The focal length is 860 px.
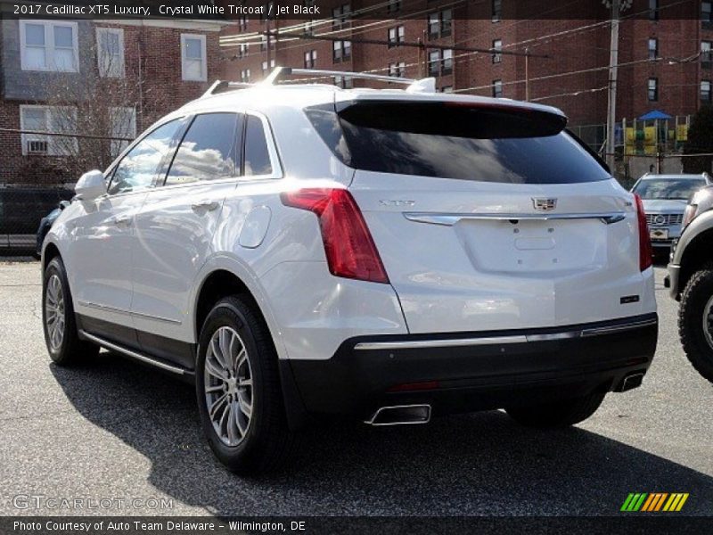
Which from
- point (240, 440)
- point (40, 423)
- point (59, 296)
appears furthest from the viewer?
point (59, 296)

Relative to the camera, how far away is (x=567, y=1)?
53.9m

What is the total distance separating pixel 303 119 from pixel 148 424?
2120mm

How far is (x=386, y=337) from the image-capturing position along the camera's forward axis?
3482 mm

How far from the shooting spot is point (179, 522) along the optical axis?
139 inches

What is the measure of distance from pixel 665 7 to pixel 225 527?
58130 millimetres

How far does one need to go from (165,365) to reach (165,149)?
134cm

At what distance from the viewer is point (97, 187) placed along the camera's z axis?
576cm

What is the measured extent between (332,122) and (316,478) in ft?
5.46

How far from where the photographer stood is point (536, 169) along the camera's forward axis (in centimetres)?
398

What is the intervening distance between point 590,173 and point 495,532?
179 centimetres

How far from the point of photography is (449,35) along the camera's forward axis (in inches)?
2227

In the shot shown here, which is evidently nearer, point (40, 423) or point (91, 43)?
point (40, 423)

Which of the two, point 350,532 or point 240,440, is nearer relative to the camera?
point 350,532

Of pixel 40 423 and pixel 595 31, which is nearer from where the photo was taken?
pixel 40 423

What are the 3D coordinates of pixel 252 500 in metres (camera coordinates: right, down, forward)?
(-0.45, 1.02, 3.77)

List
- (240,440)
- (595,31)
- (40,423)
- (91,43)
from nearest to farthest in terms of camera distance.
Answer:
(240,440)
(40,423)
(91,43)
(595,31)

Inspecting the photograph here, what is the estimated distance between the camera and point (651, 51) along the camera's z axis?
55594 mm

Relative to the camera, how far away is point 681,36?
56219mm

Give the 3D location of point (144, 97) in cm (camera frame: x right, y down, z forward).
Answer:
(-761, -611, 3091)

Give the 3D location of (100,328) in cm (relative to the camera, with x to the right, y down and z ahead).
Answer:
(-171, 41, 574)

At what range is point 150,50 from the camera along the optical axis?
31.5 meters

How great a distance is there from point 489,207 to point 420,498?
132 centimetres
